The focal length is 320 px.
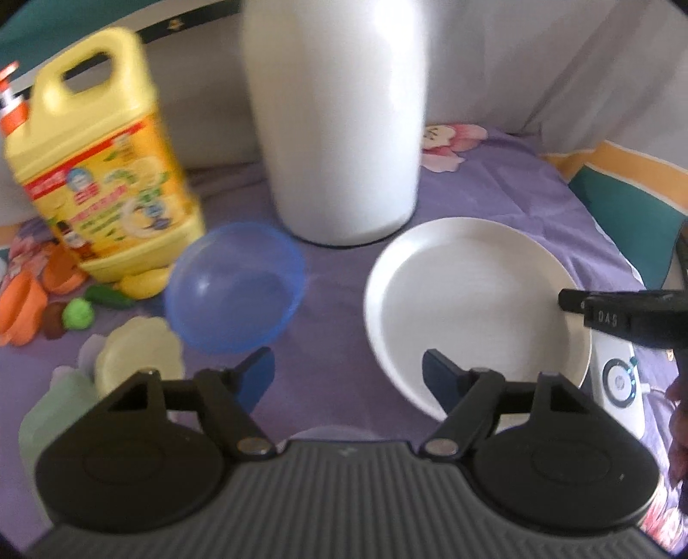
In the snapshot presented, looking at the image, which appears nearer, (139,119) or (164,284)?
(139,119)

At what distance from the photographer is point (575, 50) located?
0.878 feet

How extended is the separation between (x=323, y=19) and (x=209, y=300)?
22.7 cm

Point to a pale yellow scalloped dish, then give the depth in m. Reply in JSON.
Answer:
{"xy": [138, 361], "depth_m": 0.224}

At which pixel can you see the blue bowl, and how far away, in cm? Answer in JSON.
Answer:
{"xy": [234, 293], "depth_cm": 26.2}

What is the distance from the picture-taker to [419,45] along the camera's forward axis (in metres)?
0.174

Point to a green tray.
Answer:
(47,413)

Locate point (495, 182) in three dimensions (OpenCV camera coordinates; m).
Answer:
(0.176, -0.112, 0.338)

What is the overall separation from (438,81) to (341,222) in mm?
225

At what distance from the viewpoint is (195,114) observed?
0.295 meters

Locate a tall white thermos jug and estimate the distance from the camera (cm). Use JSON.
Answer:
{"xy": [340, 120], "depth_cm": 20.2}

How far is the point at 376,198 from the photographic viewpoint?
0.855 ft

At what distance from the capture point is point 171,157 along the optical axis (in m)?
0.230

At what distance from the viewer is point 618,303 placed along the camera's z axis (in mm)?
130

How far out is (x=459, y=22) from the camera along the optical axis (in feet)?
0.851

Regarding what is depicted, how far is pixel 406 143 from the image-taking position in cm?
23.6

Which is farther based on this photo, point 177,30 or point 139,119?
point 177,30

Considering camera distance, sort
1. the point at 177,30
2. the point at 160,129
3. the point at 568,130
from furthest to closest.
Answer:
1. the point at 568,130
2. the point at 177,30
3. the point at 160,129

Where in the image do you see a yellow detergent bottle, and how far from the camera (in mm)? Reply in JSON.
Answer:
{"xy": [103, 180], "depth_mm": 189}

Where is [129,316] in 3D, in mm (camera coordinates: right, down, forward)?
(-207, 38, 252)

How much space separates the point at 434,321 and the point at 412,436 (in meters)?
0.090

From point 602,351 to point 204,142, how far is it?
442 mm
